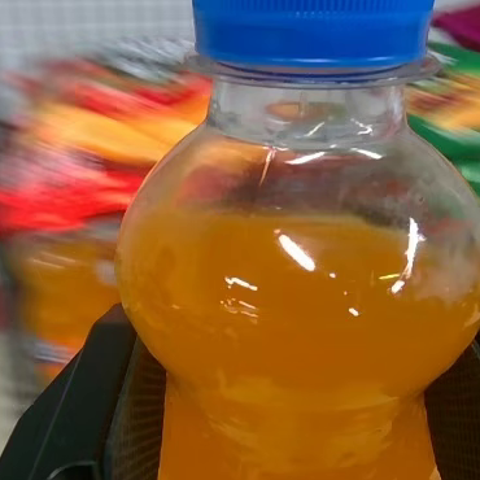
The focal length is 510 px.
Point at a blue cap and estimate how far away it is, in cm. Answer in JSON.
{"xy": [315, 1], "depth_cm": 5.7}
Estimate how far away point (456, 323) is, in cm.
6.9
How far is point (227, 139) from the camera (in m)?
0.071
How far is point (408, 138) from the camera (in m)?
0.076
